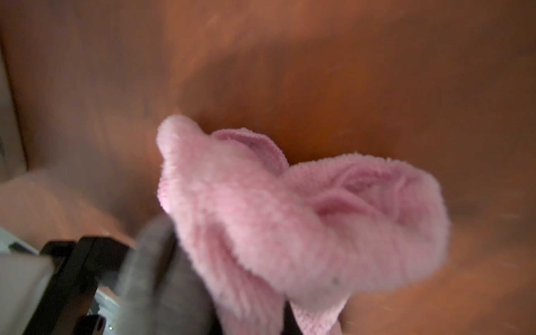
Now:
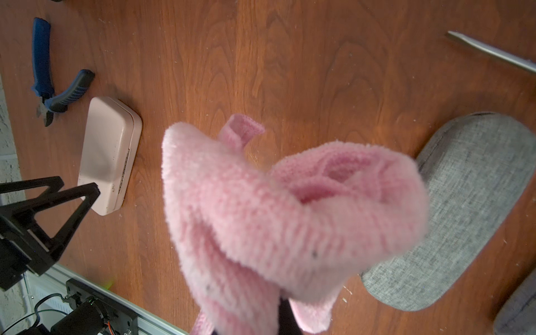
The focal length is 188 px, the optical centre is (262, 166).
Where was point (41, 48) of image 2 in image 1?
out of view
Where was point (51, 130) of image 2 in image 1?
out of view
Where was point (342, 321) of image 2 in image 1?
out of view
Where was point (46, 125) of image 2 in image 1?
out of view
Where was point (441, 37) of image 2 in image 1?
out of view
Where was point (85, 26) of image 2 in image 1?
out of view
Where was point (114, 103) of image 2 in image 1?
out of view
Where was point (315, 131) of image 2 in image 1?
[388, 46]
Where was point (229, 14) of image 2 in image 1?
out of view
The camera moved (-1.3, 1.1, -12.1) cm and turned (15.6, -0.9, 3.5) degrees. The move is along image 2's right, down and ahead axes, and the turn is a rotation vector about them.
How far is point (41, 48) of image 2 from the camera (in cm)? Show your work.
Match in image 1: out of view, so can't triangulate
Depth by eye: about 29.8 cm
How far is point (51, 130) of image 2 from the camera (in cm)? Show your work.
Match in image 1: out of view, so can't triangulate
Depth by eye: about 33.4 cm
